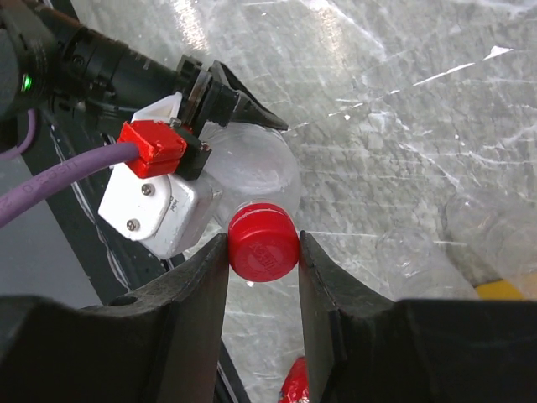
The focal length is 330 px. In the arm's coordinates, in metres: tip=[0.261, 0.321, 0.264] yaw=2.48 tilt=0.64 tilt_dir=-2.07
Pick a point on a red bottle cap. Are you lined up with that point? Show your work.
Red bottle cap: pixel (263, 242)
Going straight down, the gripper lands at: (262, 240)
Error right in the picture ≈ 0.002 m
Error up in the picture ≈ 0.004 m
Picture right, in the arm's axes = (cos(yaw), sin(yaw)) = (cos(2.48), sin(2.48)) = (-0.789, 0.614)
Picture up, in the arm's axes = (-sin(yaw), cos(yaw)) = (-0.614, -0.789)
Move = error right * picture right + error up * picture up = 0.002 * (-0.789, 0.614) + 0.004 * (-0.614, -0.789) = (-0.004, -0.002) m
Goal = tip + move = (0.261, 0.321) + (-0.004, -0.002) = (0.257, 0.319) m
Length of the move = sqrt((-0.004)^2 + (-0.002)^2) = 0.004 m
Lined up (within 0.02 m)? 0.004 < 0.02, so yes
